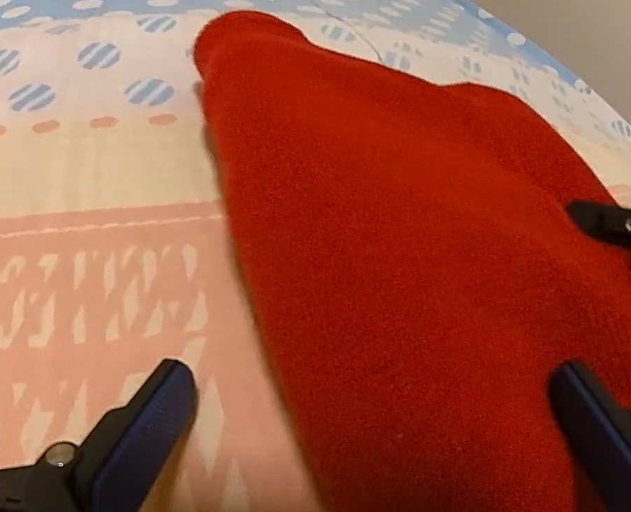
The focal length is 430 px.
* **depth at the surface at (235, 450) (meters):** 0.110
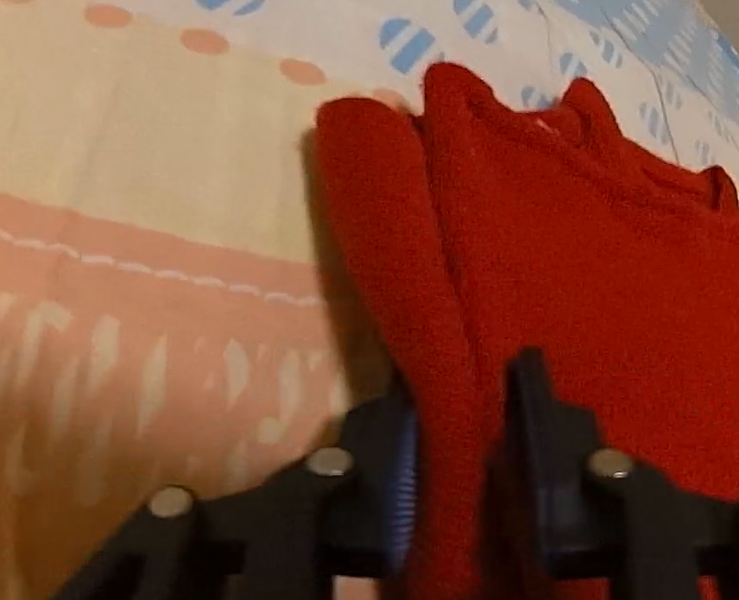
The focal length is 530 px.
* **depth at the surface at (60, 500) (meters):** 0.080
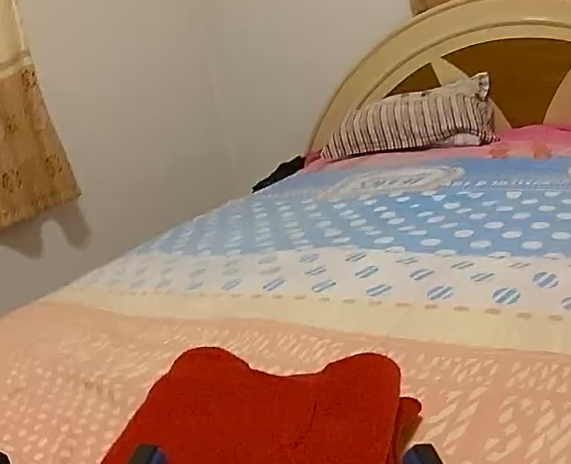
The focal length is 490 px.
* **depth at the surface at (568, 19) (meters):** 1.423
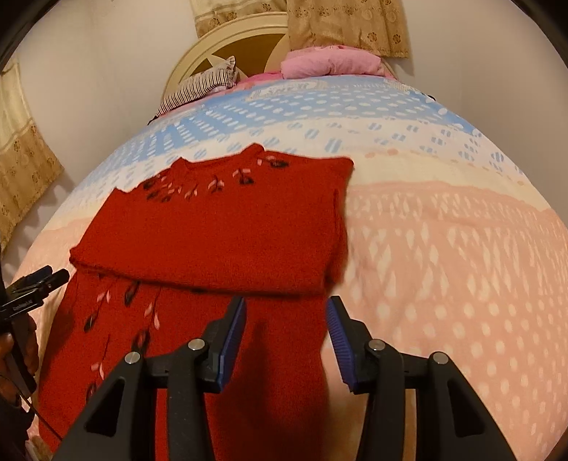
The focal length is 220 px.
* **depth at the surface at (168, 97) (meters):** 1.238
